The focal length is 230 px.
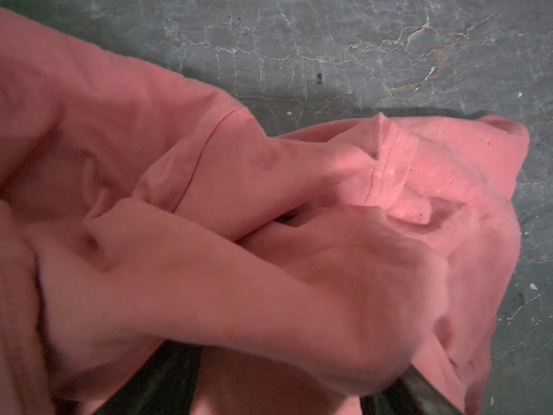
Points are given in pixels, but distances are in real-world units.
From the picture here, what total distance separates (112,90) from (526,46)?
0.39m

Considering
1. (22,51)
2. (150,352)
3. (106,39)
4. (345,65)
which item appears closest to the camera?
(150,352)

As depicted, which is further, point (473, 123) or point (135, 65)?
point (473, 123)

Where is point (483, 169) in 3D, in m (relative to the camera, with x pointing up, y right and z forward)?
(0.030, 0.176, 0.195)

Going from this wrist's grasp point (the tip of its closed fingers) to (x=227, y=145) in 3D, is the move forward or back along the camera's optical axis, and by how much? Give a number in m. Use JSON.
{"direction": "forward", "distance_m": 0.022}

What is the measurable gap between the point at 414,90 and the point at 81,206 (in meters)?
0.26

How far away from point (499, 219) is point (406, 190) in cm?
7.4

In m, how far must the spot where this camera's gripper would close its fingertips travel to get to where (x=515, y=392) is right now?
0.24

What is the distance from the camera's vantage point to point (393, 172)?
0.443 ft

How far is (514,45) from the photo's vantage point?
0.780ft

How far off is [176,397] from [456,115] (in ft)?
0.90

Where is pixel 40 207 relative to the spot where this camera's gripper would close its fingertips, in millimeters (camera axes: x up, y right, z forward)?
(48, -121, 24)

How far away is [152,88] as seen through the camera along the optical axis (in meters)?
0.13

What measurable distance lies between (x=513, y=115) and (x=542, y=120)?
4.0cm

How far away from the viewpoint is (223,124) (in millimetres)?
121

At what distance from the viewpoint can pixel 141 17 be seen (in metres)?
0.15

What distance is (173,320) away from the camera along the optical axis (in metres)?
0.07

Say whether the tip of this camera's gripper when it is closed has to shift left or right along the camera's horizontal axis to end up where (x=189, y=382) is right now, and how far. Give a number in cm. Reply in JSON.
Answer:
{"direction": "left", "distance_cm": 3.1}

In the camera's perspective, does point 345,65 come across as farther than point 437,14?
No

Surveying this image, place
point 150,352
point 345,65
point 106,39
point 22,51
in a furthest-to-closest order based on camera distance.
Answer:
point 345,65
point 106,39
point 22,51
point 150,352

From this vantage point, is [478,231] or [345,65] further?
[345,65]

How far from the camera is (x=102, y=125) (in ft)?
0.42

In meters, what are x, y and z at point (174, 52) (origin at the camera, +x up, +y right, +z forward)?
(0.099, -0.070, 0.155)

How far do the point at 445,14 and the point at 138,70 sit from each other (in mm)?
277

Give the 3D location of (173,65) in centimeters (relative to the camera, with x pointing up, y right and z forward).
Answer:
(9.0, -7.0, 15.5)

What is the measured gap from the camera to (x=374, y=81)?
0.629ft

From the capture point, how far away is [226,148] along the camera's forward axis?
0.384 feet
